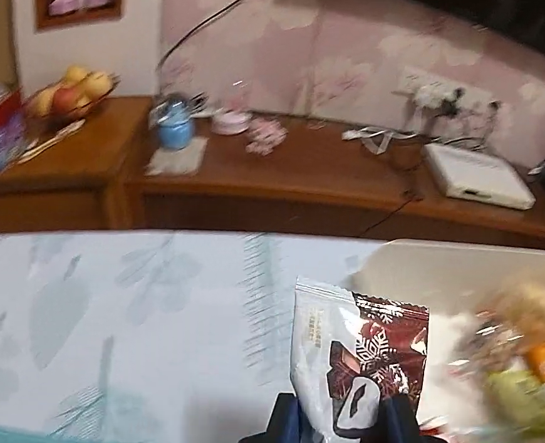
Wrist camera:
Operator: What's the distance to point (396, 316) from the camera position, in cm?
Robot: 13.0 cm from the camera.
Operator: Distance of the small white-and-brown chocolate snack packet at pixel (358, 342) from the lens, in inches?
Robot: 4.9 in or so.
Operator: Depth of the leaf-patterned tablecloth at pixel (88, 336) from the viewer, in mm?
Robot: Depth: 277 mm.
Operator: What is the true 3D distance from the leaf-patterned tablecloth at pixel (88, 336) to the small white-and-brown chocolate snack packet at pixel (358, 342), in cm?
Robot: That's roughly 24.1 cm.
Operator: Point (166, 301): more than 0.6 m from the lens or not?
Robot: No.
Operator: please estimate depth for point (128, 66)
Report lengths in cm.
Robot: 99.9 cm.
